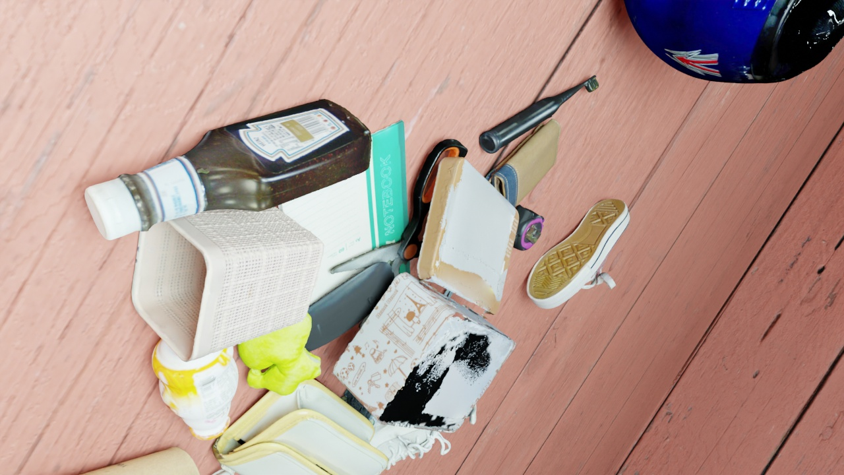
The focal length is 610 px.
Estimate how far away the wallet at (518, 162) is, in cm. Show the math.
Endpoints: (560, 126), (498, 191)
Real size ≈ 11.2 cm
Size in pixels = √((560 − 498)² + (191 − 126)²) = 90 px
Distance from the camera = focal length × real size ÷ size in pixels = 610 × 11.2 ÷ 90 = 75.9 cm
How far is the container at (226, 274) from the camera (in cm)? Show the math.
Endpoints: (132, 279), (316, 279)
Real size ≈ 14.3 cm
Size in pixels = 316 − 132 = 184 px
Distance from the camera = focal length × real size ÷ size in pixels = 610 × 14.3 ÷ 184 = 47.4 cm
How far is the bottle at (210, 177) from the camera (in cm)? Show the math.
Endpoints: (89, 212), (369, 132)
Real size ≈ 20.7 cm
Size in pixels = √((369 − 89)² + (212 − 132)²) = 291 px
Distance from the camera = focal length × real size ÷ size in pixels = 610 × 20.7 ÷ 291 = 43.4 cm
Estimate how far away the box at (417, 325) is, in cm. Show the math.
Endpoints: (500, 194), (382, 423)
Real size ≈ 27.4 cm
Size in pixels = √((500 − 382)² + (423 − 194)²) = 258 px
Distance from the camera = focal length × real size ÷ size in pixels = 610 × 27.4 ÷ 258 = 64.8 cm
